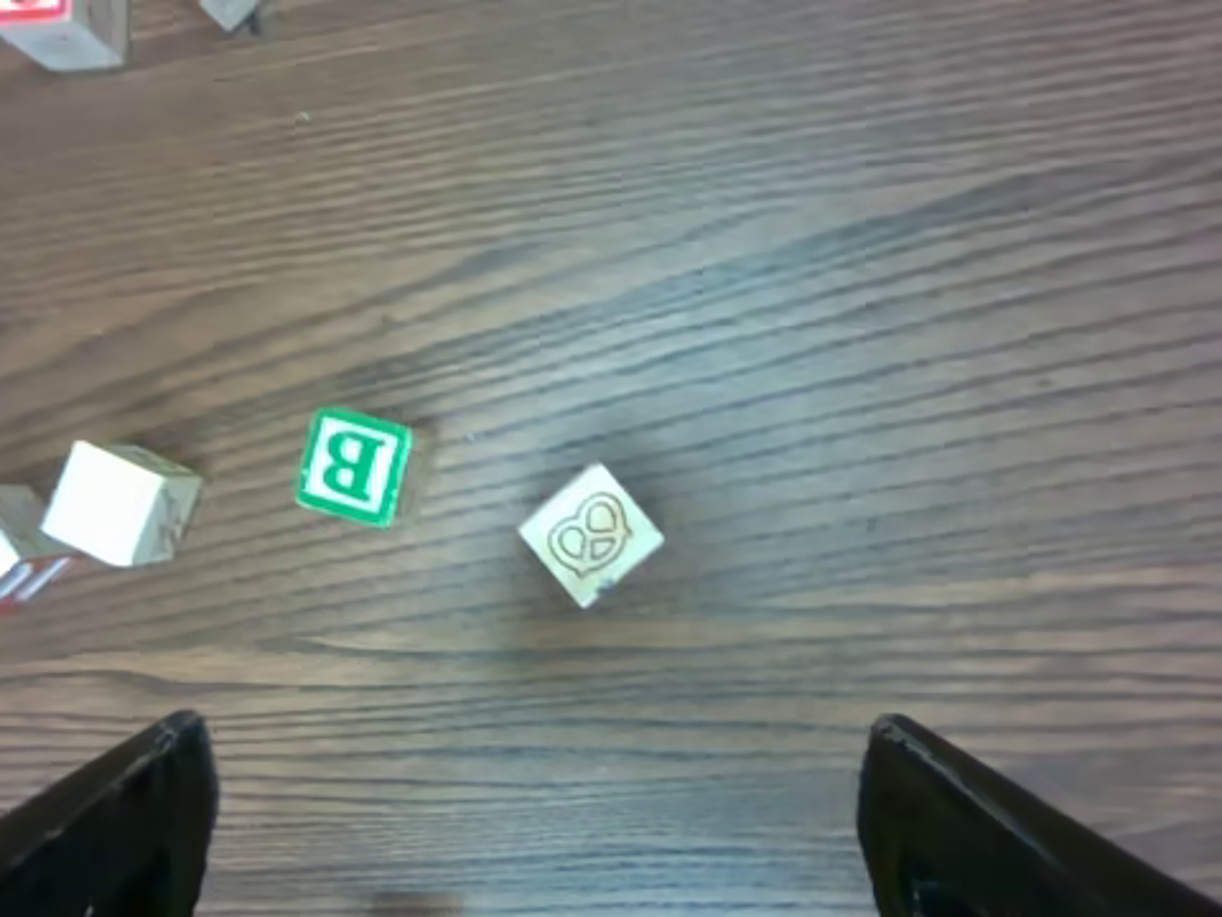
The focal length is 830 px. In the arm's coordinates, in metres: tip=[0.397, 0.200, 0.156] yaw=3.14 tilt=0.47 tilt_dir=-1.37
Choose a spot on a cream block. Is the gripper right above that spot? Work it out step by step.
Cream block: pixel (591, 533)
Spot straight below the gripper: (583, 599)
Offset right in the image ≈ 0.002 m
Offset up in the image ≈ 0.018 m
Image right, in the arm's axes = (cos(yaw), sin(yaw)) = (cos(3.14), sin(3.14)) = (-1.000, 0.002)
Image up, in the arm's axes = (-sin(yaw), cos(yaw)) = (-0.002, -1.000)
Move = offset right × image right + offset up × image up = 0.002 × (-1.000, 0.002) + 0.018 × (-0.002, -1.000) = (-0.002, -0.018) m
Target = tip + move = (0.397, 0.200) + (-0.002, -0.018) = (0.395, 0.182) m
Length of the move = √((-0.002)² + (-0.018)²) = 0.018 m
Lined up (within 0.02 m)? 0.018 < 0.02, so yes
